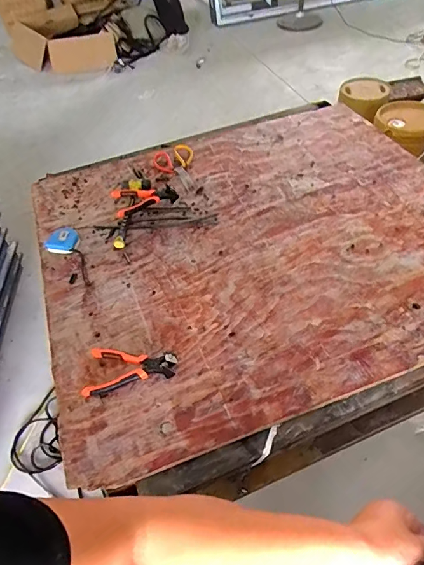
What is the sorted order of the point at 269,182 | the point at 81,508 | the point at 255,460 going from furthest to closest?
the point at 269,182
the point at 255,460
the point at 81,508

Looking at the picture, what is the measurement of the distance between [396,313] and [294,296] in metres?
0.202

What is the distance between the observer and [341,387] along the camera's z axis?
71.5cm

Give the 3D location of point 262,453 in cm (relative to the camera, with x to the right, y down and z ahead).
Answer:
(8.3, 28.3, 66.8)

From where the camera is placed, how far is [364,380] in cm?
72.2

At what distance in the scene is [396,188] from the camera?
3.476 ft

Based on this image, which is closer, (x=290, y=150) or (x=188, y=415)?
(x=188, y=415)

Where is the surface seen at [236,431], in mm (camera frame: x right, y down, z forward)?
(40, 248, 677)

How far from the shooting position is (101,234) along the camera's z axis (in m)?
1.027

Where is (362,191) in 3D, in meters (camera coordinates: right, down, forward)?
(0.393, -0.238, 1.064)

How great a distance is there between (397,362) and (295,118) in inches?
35.35

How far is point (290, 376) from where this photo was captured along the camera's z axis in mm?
737

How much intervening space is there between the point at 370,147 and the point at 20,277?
1484 millimetres

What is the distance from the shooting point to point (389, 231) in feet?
3.145

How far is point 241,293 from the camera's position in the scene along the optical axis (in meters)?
0.876

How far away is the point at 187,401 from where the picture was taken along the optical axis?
718mm

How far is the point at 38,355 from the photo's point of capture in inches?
64.81

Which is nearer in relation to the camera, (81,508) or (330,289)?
(81,508)

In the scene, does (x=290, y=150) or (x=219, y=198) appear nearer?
(x=219, y=198)

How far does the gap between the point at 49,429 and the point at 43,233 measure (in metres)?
0.805

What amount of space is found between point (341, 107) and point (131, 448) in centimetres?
122.5

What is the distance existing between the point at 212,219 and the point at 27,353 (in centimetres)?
105.9

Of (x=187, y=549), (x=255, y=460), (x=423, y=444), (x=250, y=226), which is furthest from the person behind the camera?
(x=423, y=444)
